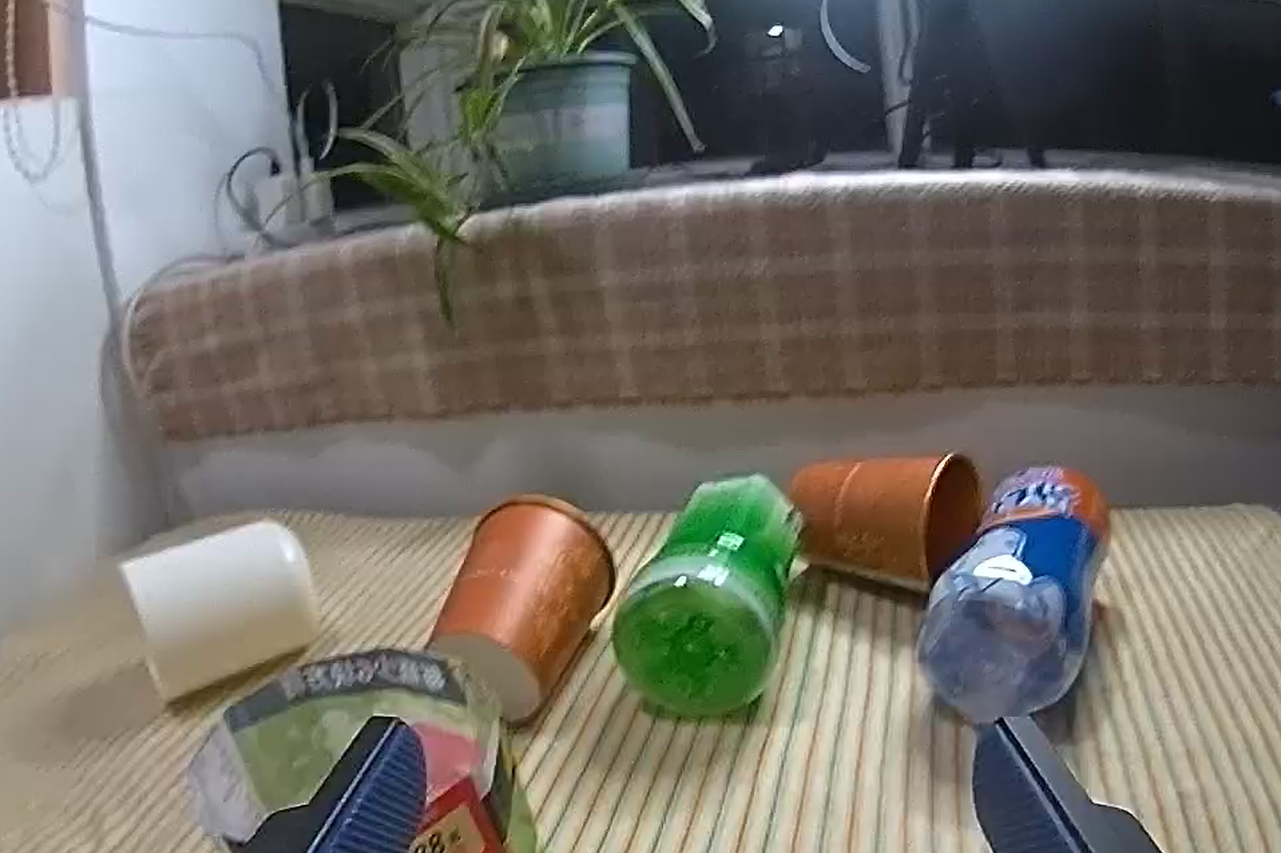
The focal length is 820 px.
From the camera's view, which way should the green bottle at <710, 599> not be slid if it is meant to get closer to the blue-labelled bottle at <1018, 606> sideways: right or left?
left
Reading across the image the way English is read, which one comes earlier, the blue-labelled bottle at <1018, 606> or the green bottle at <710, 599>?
the green bottle
